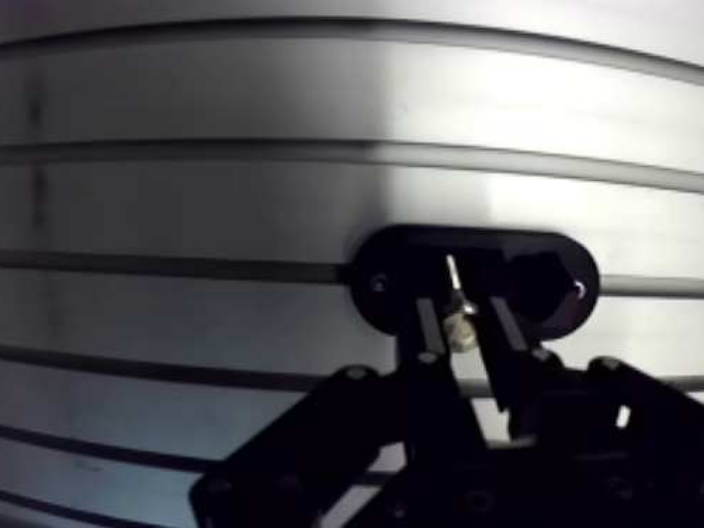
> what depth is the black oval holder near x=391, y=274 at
209 mm
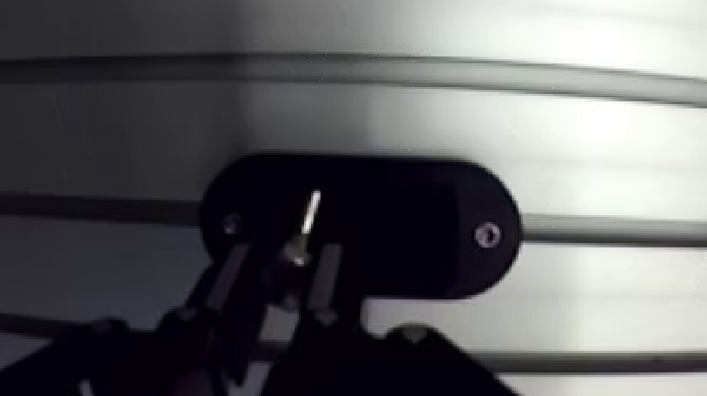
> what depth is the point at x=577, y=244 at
216 mm
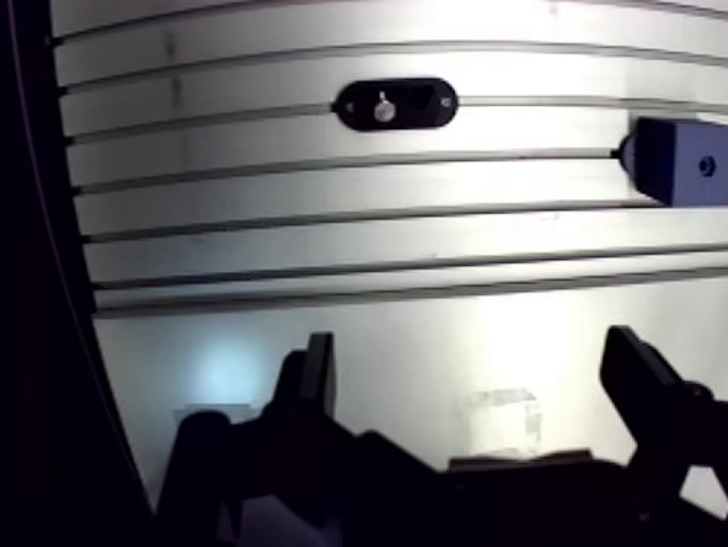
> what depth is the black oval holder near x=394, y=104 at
460 mm
